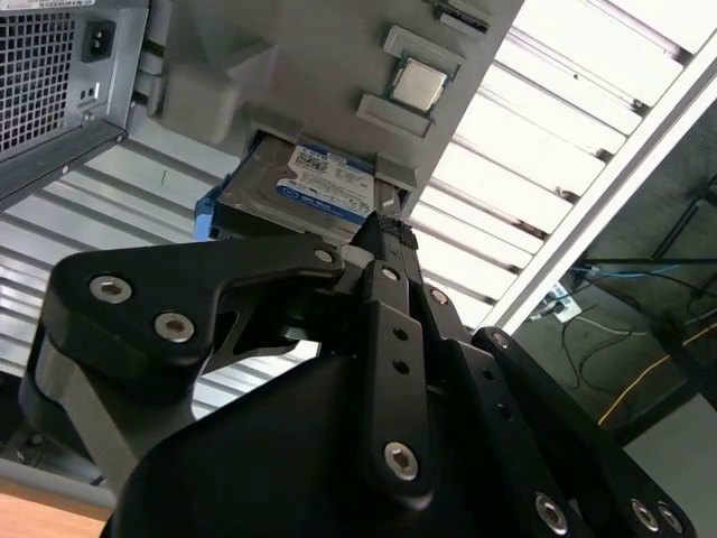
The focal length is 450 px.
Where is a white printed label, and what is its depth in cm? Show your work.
Location: (329, 184)
Edges: (289, 167), (373, 200)
Size in the image = √((373 - 289)² + (200 - 167)²) = 90 px
Real size ≈ 5.7 cm
Distance = focal length · real size / size in the image = 450 · 5.7 / 90 = 28.5 cm
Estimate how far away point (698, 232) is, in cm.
125.5
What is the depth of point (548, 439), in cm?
9.7
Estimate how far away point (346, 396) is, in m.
0.081
